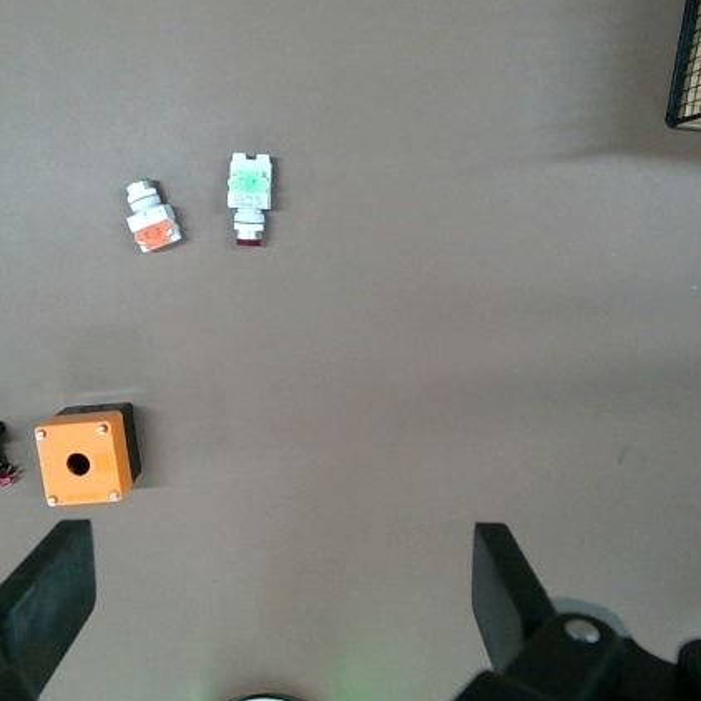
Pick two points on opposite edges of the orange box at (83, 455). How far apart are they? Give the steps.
Physical span ~ 8.9 cm
Opposite edges: (38, 461), (137, 448)
Span in pixels = sqrt((137 - 38)**2 + (461 - 448)**2) = 100 px
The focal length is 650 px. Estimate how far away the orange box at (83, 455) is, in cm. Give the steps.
Distance from the camera = focal length * physical span / span in pixels = 650 * 8.9 / 100 = 57.9 cm
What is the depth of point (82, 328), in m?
0.630
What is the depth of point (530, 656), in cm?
9.8
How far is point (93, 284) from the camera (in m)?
0.623
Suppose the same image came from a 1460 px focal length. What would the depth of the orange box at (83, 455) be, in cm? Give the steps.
Distance from the camera = focal length * physical span / span in pixels = 1460 * 8.9 / 100 = 129.9 cm
